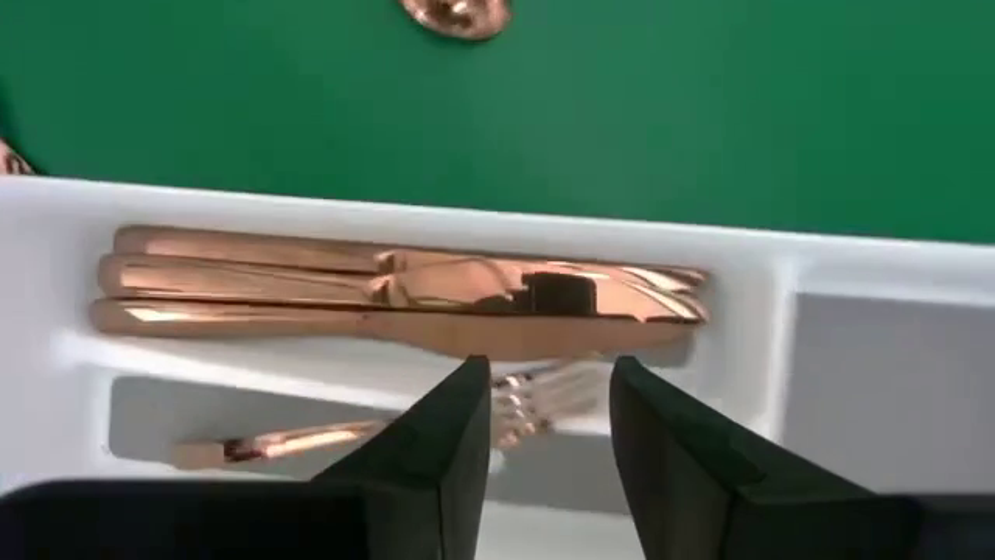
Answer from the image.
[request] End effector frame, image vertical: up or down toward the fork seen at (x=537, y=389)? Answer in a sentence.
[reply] The gripper should go down.
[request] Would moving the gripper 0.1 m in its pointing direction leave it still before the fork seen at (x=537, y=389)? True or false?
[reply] false
